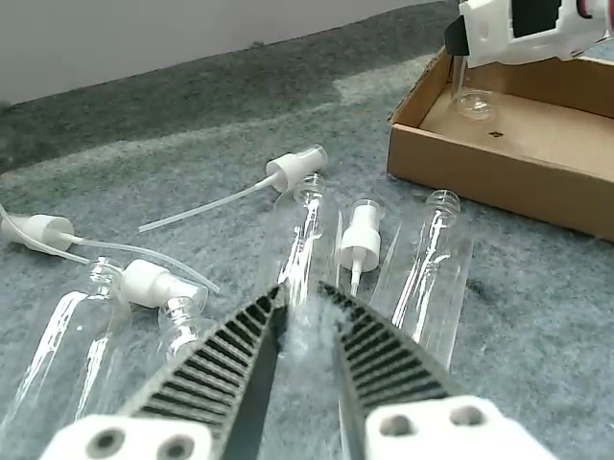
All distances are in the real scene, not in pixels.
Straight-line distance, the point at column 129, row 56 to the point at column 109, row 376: 12.2 inches.
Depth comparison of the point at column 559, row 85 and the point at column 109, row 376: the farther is the point at column 559, row 85.
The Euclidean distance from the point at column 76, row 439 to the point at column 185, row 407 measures 0.8 inches.
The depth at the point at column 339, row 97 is 15.0 inches.
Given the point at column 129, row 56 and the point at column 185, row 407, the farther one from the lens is the point at column 129, row 56.
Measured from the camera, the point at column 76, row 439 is 2.8 inches away.
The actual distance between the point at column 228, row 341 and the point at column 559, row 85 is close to 14.0 inches.
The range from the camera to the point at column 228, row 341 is 4.2 inches.
